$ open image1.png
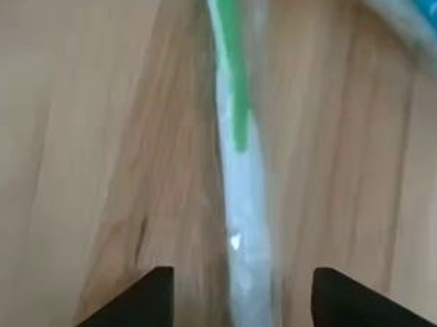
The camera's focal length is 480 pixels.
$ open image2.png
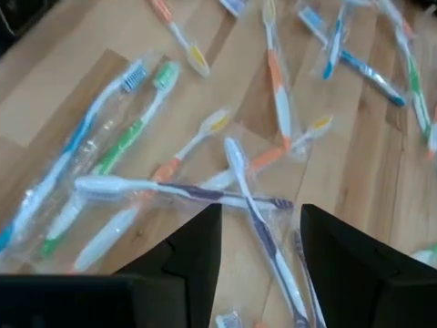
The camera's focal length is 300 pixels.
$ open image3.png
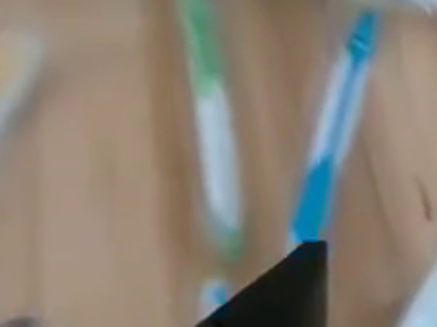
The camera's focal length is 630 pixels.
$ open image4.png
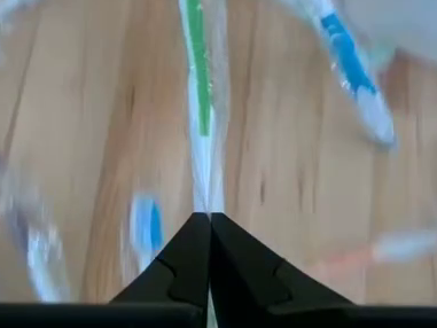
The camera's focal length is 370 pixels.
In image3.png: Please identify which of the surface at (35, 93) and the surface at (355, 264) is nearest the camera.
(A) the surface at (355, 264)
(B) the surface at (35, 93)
A
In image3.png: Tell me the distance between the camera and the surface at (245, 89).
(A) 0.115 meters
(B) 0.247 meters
B
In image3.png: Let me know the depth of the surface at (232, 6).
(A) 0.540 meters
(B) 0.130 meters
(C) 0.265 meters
C
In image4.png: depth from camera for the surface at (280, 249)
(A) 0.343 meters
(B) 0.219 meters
B
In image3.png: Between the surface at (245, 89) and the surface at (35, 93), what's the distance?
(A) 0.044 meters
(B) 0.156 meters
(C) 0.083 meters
C
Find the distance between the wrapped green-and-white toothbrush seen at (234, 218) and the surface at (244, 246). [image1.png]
0.007 meters
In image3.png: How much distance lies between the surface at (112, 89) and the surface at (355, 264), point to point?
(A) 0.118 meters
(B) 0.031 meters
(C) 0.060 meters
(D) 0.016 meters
A
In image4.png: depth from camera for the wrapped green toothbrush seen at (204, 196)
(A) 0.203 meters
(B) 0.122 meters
A
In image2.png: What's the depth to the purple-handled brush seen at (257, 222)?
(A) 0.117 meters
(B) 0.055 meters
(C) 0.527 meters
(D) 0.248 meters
D
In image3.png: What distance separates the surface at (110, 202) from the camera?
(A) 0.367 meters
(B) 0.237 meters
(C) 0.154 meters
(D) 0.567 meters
B
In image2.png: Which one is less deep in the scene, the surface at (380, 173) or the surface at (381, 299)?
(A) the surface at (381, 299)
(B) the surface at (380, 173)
A
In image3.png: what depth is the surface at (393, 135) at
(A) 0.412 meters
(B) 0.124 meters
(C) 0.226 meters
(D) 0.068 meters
C
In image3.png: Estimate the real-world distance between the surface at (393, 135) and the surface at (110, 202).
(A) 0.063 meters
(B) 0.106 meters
B
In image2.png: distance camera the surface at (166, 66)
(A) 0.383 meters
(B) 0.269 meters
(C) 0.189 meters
B
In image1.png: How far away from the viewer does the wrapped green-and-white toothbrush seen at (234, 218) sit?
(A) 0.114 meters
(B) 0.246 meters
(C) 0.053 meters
A
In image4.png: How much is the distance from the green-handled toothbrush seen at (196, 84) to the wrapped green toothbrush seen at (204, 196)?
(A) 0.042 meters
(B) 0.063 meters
B
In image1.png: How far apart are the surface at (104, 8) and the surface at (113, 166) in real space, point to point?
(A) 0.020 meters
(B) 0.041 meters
B
